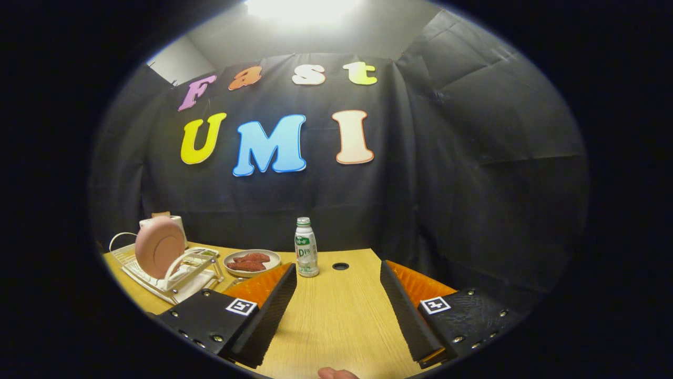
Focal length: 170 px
Q1. distance camera the wooden table at <336, 316>
A1. approximately 257 millimeters

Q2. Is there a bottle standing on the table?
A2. Yes, there is one.

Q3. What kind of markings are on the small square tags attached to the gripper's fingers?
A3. The tags have black-and-white square marker patterns on them.

Q4. What is the depth value of the spot at pixel <279, 156>?
A4. approximately 677 millimeters

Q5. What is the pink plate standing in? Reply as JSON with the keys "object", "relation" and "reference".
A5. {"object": "pink plate", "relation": "in", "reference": "white dish rack"}

